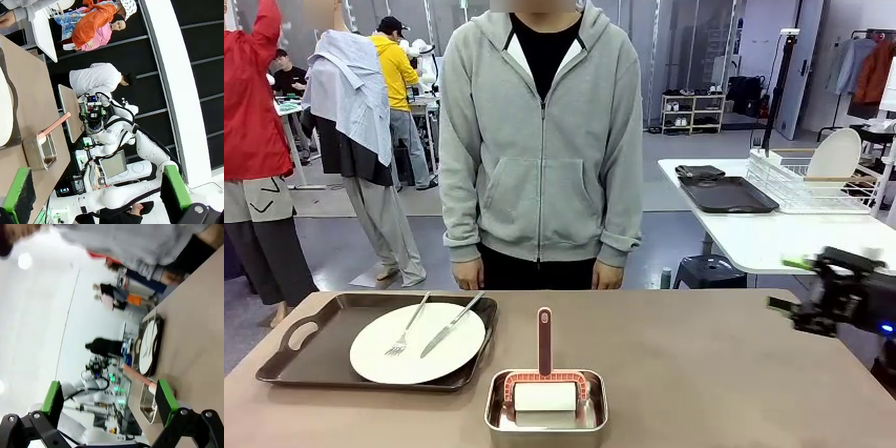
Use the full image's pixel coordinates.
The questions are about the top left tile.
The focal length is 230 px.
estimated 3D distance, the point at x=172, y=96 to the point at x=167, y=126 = 0.64 m
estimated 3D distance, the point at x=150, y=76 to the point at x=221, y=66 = 1.59 m
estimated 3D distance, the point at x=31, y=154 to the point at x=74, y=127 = 1.80 m
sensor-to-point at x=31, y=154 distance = 0.67 m
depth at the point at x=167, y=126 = 4.79 m
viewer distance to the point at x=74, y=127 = 2.47 m
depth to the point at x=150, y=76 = 4.71 m
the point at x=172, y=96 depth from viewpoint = 4.65 m
